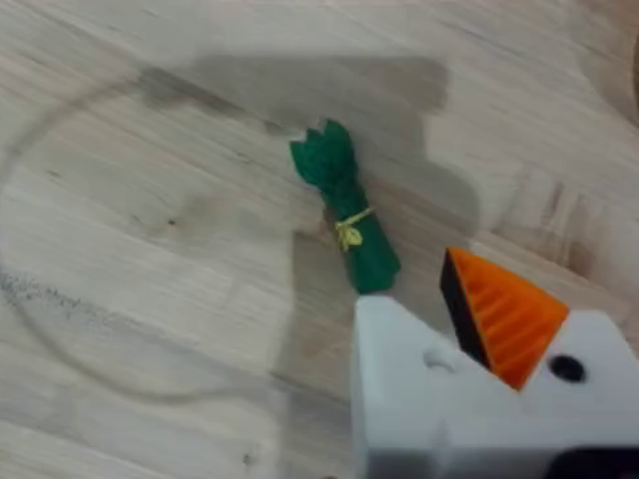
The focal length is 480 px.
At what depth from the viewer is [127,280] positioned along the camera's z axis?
11.29 inches

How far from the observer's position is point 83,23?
0.841ft

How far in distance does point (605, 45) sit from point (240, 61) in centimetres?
21.0

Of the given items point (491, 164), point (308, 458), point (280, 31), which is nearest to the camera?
point (280, 31)

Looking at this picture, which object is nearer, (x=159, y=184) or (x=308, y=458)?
(x=159, y=184)

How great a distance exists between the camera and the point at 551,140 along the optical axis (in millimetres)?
287

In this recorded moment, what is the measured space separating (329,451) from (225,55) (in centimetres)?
25.3

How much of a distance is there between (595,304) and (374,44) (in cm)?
21.7

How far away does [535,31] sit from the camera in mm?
274

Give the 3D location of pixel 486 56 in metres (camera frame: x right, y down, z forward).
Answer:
(0.095, -0.104, 0.275)

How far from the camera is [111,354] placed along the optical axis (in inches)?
11.64

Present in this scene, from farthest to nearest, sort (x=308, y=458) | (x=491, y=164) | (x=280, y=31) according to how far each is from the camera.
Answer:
(x=308, y=458) > (x=491, y=164) > (x=280, y=31)

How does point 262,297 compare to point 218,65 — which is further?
point 262,297

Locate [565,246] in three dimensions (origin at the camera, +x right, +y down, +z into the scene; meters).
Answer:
(0.155, 0.005, 0.302)

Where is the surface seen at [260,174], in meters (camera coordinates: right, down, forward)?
(-0.034, -0.037, 0.279)

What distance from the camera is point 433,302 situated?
0.30 metres

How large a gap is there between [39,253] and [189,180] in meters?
0.10

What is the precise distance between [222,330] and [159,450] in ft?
0.30

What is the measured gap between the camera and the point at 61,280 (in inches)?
11.17

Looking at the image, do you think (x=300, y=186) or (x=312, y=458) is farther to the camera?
(x=312, y=458)

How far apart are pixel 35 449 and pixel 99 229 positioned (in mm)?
147

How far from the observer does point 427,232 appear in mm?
293

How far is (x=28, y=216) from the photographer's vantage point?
275 millimetres
